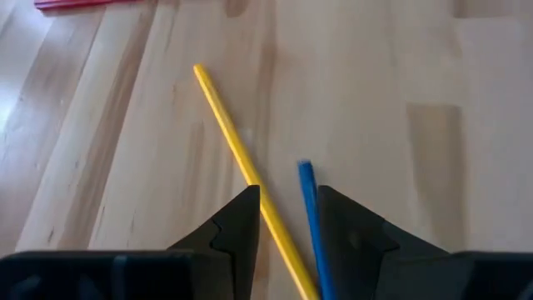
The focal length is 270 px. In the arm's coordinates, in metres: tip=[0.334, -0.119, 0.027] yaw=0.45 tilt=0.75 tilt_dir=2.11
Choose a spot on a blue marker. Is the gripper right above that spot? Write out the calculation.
Blue marker: at (311, 214)
Where the gripper would land: (294, 218)
Error right in the image: about 0.009 m
Error up in the image: about 0.000 m
Image right, in the arm's axes = (cos(yaw), sin(yaw)) = (cos(0.45), sin(0.45)) = (0.900, 0.435)
Image up, in the arm's axes = (-sin(yaw), cos(yaw)) = (-0.435, 0.900)
Move = error right * image right + error up * image up = 0.009 * (0.900, 0.435) + 0.000 * (-0.435, 0.900) = (0.008, 0.004) m
New position = tip + move = (0.334, -0.119) + (0.008, 0.004) = (0.342, -0.115) m
Length of the move = sqrt(0.008^2 + 0.004^2) = 0.009 m
Lined up (within 0.02 m)? 0.009 < 0.02, so yes
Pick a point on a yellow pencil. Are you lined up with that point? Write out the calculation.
Yellow pencil: at (249, 170)
Where the gripper would land: (294, 218)
Error right in the image: about -0.025 m
Error up in the image: about 0.026 m
Image right, in the arm's axes = (cos(yaw), sin(yaw)) = (cos(0.45), sin(0.45)) = (0.900, 0.435)
Image up, in the arm's axes = (-sin(yaw), cos(yaw)) = (-0.435, 0.900)
Move = error right * image right + error up * image up = -0.025 * (0.900, 0.435) + 0.026 * (-0.435, 0.900) = (-0.034, 0.013) m
New position = tip + move = (0.334, -0.119) + (-0.034, 0.013) = (0.300, -0.106) m
Length of the move = sqrt((-0.034)^2 + 0.013^2) = 0.036 m
Lined up (within 0.02 m)? 0.036 >= 0.02, so no
